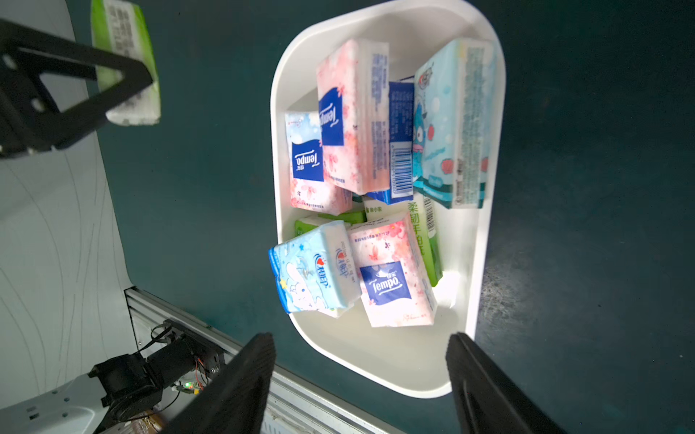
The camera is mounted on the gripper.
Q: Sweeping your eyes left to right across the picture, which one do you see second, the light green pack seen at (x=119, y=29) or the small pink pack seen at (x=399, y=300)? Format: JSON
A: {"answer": "the small pink pack"}
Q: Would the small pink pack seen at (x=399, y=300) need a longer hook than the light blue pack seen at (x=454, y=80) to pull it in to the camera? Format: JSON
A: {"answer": "yes"}
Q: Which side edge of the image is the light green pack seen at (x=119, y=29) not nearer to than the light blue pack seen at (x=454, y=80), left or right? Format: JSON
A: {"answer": "right"}
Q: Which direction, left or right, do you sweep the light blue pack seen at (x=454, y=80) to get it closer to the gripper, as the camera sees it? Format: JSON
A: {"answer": "left"}
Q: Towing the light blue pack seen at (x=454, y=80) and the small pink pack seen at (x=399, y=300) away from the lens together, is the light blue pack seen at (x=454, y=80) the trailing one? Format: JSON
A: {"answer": "yes"}
